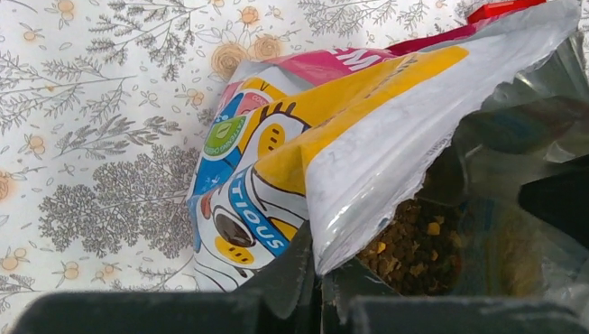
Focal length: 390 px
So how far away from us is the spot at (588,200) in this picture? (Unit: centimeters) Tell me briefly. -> The spot at (588,200) is at a depth of 15.5cm.
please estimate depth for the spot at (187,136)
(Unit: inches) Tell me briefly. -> The spot at (187,136) appears at a camera distance of 15.4in.
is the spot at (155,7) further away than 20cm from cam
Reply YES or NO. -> YES
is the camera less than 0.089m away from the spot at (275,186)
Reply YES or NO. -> NO
